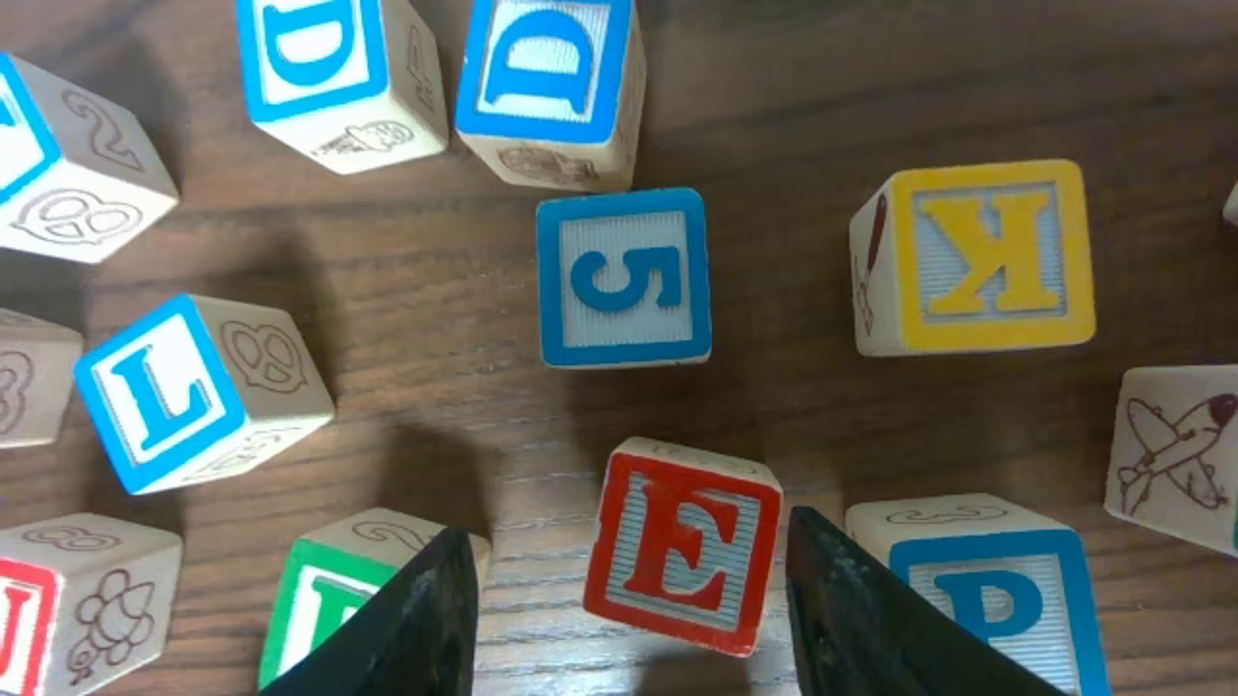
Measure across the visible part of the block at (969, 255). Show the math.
True span ≈ 3.1 cm
Edge pixels: (963, 166), (977, 351)
Apparent span = √((977 - 963)² + (351 - 166)²) = 186 px
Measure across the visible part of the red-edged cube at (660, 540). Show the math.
True span ≈ 2.9 cm
Edge pixels: (599, 528), (770, 563)
Apparent span = √((770 - 599)² + (563 - 528)²) = 175 px
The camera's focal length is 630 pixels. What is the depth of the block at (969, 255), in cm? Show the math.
Depth = focal length × true span / apparent span = 630 × 3.1 / 186 = 10.5 cm
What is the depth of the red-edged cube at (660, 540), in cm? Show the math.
Depth = focal length × true span / apparent span = 630 × 2.9 / 175 = 10.4 cm
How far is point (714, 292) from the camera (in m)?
0.14
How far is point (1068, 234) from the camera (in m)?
0.10
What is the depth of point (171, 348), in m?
0.12
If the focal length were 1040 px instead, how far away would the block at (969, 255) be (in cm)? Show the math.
Depth = focal length × true span / apparent span = 1040 × 3.1 / 186 = 17.3 cm
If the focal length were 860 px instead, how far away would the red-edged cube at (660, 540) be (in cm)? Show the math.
Depth = focal length × true span / apparent span = 860 × 2.9 / 175 = 14.3 cm
